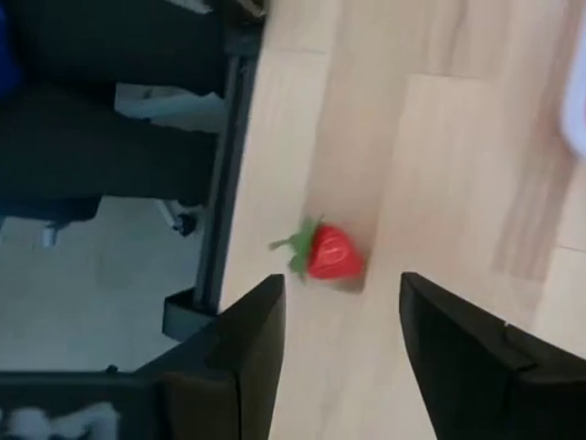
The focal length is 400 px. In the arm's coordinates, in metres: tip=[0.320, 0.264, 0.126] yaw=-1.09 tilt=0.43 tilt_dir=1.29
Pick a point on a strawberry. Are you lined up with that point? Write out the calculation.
Strawberry: pixel (327, 258)
Where the gripper would land: (392, 240)
Gap right in the picture ≈ -0.031 m
Gap up in the picture ≈ -0.008 m
Picture right, in the arm's axes = (cos(yaw), sin(yaw)) = (cos(-1.09), sin(-1.09)) = (0.462, -0.887)
Picture up, in the arm's axes = (-sin(yaw), cos(yaw)) = (0.887, 0.462)
Move = gap right × picture right + gap up × picture up = -0.031 × (0.462, -0.887) + (-0.008) × (0.887, 0.462) = (-0.021, 0.024) m
Target = tip + move = (0.320, 0.264) + (-0.021, 0.024) = (0.299, 0.288) m
Length of the move = √((-0.021)² + 0.024²) = 0.032 m
Lined up (within 0.02 m)? 0.032 ≥ 0.02, so no
